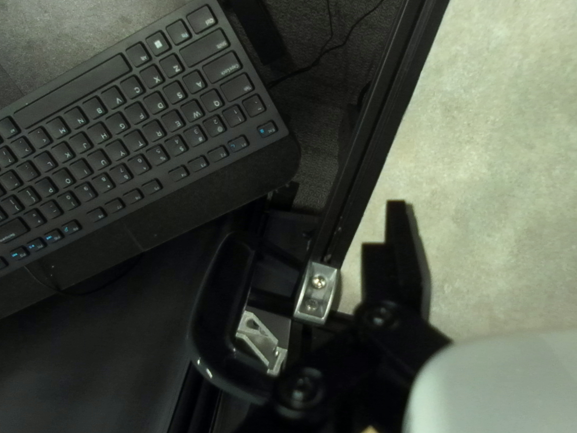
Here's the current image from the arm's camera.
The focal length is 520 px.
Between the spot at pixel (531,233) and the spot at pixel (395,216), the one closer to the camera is the spot at pixel (395,216).
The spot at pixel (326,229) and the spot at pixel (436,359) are 9 in apart.
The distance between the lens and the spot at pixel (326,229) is 12 in.
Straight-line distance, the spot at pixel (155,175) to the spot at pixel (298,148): 5 in.
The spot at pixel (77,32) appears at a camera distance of 18 in.
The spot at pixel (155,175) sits 19 in from the camera.
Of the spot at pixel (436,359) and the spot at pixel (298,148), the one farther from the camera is the spot at pixel (298,148).
